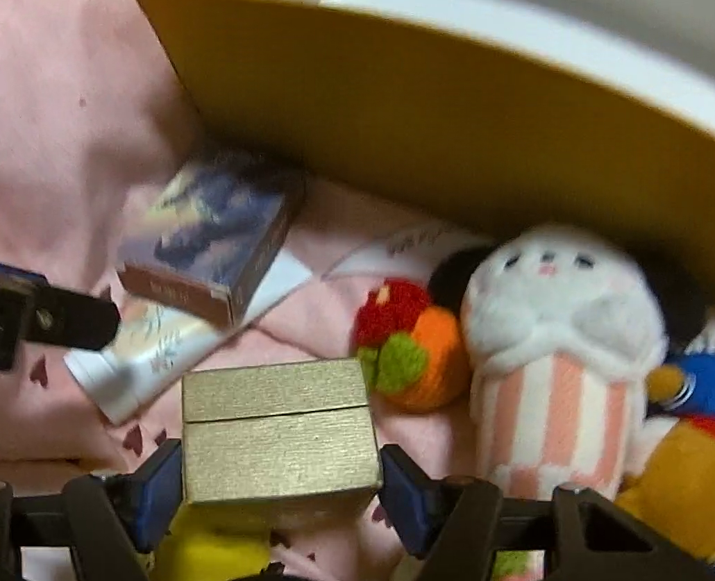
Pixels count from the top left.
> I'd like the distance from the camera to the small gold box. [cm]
13.4 centimetres
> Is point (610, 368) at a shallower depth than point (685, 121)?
no
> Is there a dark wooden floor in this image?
no
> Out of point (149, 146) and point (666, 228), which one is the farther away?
point (149, 146)
